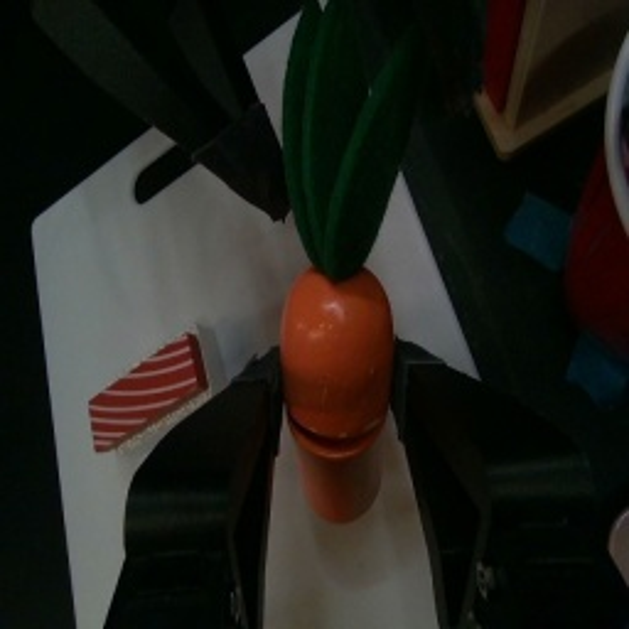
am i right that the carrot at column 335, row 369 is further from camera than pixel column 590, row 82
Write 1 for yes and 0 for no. 0
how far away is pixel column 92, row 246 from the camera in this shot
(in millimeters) 288 millimeters
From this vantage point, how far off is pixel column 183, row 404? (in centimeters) 21.4 centimeters
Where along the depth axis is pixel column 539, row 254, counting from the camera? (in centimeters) 20.1 centimeters
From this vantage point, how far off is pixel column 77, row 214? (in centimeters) 29.9 centimeters
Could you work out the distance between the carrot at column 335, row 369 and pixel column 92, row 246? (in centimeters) 25.7 centimeters
